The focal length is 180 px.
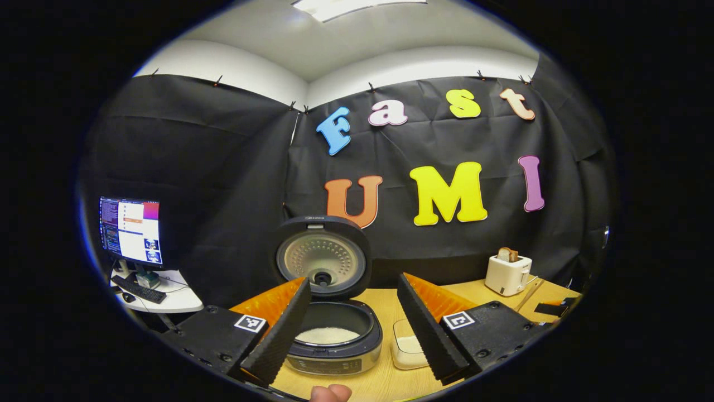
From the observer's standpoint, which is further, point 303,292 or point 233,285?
point 233,285

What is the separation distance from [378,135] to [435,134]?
29.4 cm

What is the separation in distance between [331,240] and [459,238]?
0.573m

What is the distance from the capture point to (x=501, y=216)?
0.555 meters

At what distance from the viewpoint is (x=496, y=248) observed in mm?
556

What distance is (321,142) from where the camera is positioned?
1.016 meters

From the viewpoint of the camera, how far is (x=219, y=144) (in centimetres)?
69.2

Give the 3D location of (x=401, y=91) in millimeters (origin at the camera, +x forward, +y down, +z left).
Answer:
(803, -720, -265)

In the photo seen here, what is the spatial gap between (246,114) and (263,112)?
131mm

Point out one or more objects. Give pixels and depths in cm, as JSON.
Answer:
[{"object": "rice cooker", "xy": [334, 329], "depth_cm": 34.5}]

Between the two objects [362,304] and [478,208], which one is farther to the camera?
[478,208]

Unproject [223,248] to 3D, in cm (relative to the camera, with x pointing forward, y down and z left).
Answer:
(69.9, 26.4, 67.4)

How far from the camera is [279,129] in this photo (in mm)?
998

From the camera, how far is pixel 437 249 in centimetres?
67.4

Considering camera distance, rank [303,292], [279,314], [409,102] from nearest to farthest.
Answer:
[279,314] → [303,292] → [409,102]

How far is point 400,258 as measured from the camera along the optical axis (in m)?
0.728

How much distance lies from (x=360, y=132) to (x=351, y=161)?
0.196 meters

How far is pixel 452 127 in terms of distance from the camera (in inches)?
26.47
